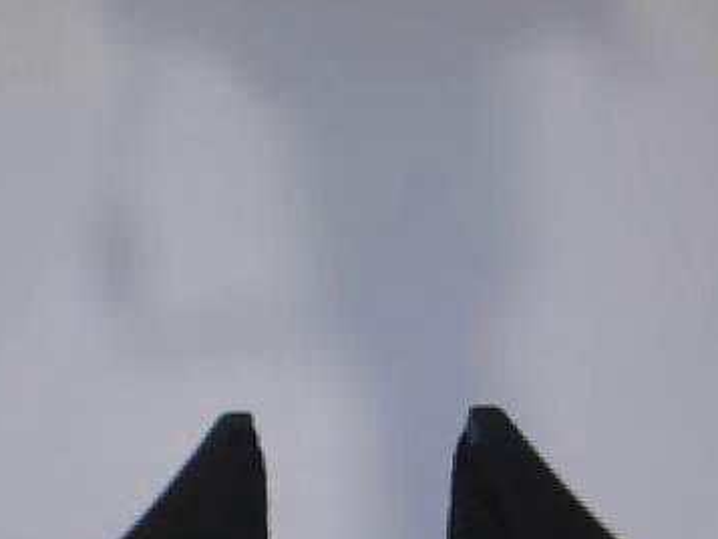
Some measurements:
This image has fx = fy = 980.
Depth estimate for the spot at (497, 105), please.
A) 34 centimeters
B) 22 centimeters
C) 14 centimeters
A) 34 centimeters
Camera distance of the spot at (554, 369)?
A) 257 centimeters
B) 132 centimeters
C) 68 centimeters
D) 35 centimeters
D) 35 centimeters
how far away is the spot at (473, 230) from the spot at (244, 369)
A) 9 centimeters
B) 15 centimeters
A) 9 centimeters
What's the camera depth reading for the spot at (7, 47)?
A) 180 centimeters
B) 59 centimeters
C) 103 centimeters
D) 33 centimeters
D) 33 centimeters
